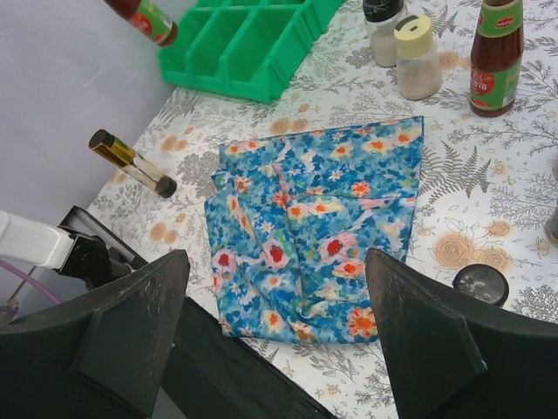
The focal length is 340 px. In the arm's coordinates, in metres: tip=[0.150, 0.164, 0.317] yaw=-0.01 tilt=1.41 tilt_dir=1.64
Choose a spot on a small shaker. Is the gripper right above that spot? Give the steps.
Small shaker: pixel (419, 70)
Going straight down, the gripper lands at: (397, 349)
Error right in the image ≈ 0.097 m
Error up in the image ≈ 0.356 m
Image right, in the arm's axes = (cos(yaw), sin(yaw)) = (cos(-0.01), sin(-0.01)) = (1.000, -0.010)
Image up, in the arm's axes = (-sin(yaw), cos(yaw)) = (0.010, 1.000)
Move = error right × image right + error up × image up = 0.097 × (1.000, -0.010) + 0.356 × (0.010, 1.000) = (0.101, 0.355) m
Goal = tip + move = (0.150, 0.164) + (0.101, 0.355) = (0.251, 0.519) m
Distance to move = √(0.101² + 0.355²) = 0.369 m
Lined up (within 0.02 m)? 0.369 ≥ 0.02, so no
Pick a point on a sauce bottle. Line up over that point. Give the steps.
Sauce bottle: pixel (497, 51)
Going straight down, the gripper lands at: (397, 349)
Error right in the image ≈ 0.172 m
Error up in the image ≈ 0.286 m
Image right, in the arm's axes = (cos(yaw), sin(yaw)) = (cos(-0.01), sin(-0.01)) = (1.000, -0.010)
Image up, in the arm's axes = (-sin(yaw), cos(yaw)) = (0.010, 1.000)
Move = error right × image right + error up × image up = 0.172 × (1.000, -0.010) + 0.286 × (0.010, 1.000) = (0.175, 0.284) m
Goal = tip + move = (0.150, 0.164) + (0.175, 0.284) = (0.325, 0.448) m
Distance to move = √(0.175² + 0.284²) = 0.334 m
Lined up to begin with (within 0.02 m)? 0.334 ≥ 0.02, so no
